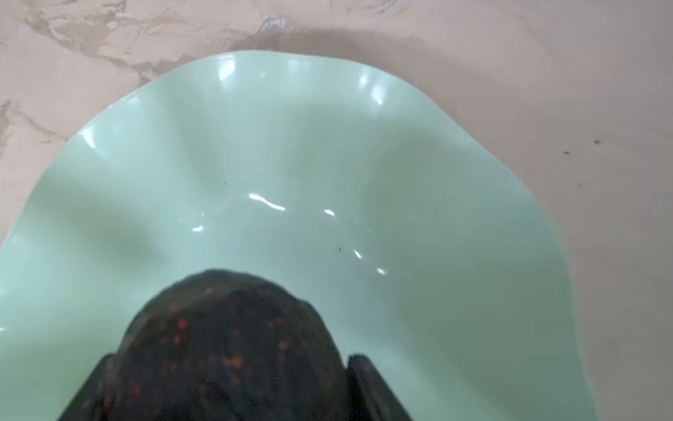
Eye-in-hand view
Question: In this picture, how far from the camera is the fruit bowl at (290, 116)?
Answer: 193 mm

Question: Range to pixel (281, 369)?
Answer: 73 mm

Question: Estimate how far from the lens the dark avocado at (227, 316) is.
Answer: 74 mm

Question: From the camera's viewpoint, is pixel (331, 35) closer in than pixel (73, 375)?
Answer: no

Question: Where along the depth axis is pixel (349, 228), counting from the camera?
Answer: 219 mm

